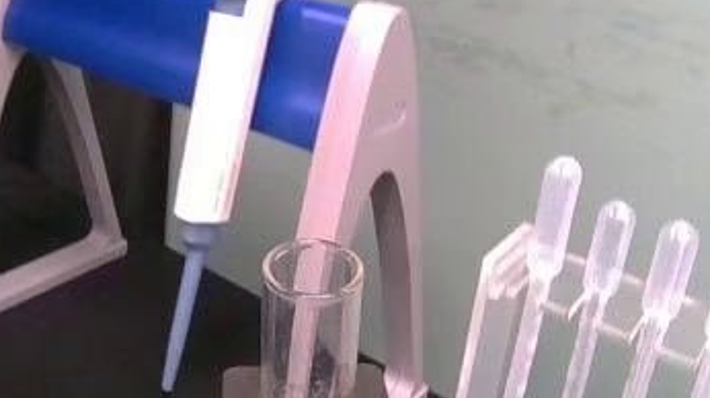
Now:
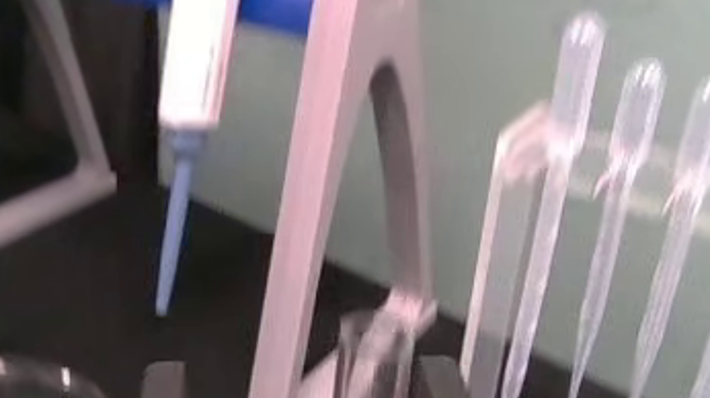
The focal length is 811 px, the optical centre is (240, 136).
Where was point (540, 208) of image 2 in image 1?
[521, 321]
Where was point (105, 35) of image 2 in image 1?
[121, 92]
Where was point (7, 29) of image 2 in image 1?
[27, 84]
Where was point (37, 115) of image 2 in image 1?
[51, 166]
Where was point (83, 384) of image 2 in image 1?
out of view
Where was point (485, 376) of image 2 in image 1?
out of view
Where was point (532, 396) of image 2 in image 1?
out of view
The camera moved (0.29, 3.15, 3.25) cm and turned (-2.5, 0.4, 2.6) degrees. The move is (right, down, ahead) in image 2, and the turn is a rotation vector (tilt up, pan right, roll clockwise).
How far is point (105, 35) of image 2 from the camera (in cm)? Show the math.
Same point in image 1: (121, 92)
Lens distortion: small
Without the rotation = (121, 92) rotated by (2.5, -0.4, -2.6) degrees = (112, 62)
Shift in y = 62 - 35 = 27 px
Pixels from centre = 62 - 136 = -74 px
Depth = (focal length · move down - pixels from centre · move ahead) / shift = (811 · 3.15 - (-74) · 3.25) / 27 = (2554.65 - (-240.5)) / 27 = 2795.15 / 27 = 103.5 cm
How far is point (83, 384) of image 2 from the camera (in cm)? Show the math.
Same point in image 1: out of view, so can't triangulate
Depth by eye ≈ 28.8 cm
